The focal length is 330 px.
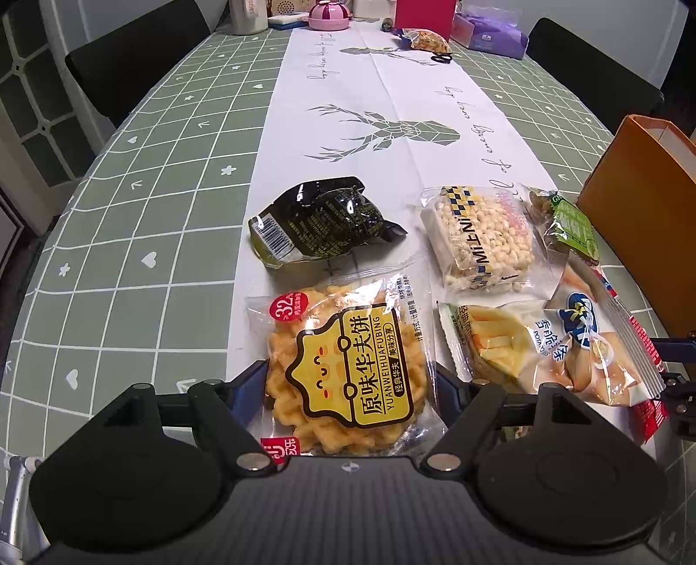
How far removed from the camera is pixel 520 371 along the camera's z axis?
13.2 centimetres

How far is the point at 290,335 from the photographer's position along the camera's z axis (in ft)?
0.485

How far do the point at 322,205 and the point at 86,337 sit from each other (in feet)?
0.645

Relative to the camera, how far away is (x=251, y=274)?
208mm

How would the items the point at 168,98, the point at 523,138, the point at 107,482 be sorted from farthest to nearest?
the point at 168,98 > the point at 523,138 > the point at 107,482

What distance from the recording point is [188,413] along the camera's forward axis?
0.283 feet

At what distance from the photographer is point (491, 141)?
1.006 ft

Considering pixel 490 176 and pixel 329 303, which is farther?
pixel 490 176

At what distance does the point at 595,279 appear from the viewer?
0.505 feet

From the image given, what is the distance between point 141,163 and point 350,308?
29.1 centimetres

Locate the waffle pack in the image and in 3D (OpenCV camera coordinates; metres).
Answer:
[344, 370], at (-0.002, 0.034, 0.138)

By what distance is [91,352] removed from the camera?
171 millimetres

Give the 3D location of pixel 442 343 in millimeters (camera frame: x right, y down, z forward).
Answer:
(56, 32, 187)

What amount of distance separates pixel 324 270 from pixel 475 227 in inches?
4.21

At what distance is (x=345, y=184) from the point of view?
0.706ft

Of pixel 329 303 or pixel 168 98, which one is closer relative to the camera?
pixel 329 303

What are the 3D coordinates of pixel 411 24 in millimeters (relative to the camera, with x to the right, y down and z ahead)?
(127, -546, 489)

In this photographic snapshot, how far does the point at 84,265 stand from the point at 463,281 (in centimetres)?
29.7

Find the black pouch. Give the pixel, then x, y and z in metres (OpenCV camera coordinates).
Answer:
(318, 222), at (-0.020, -0.044, 0.205)
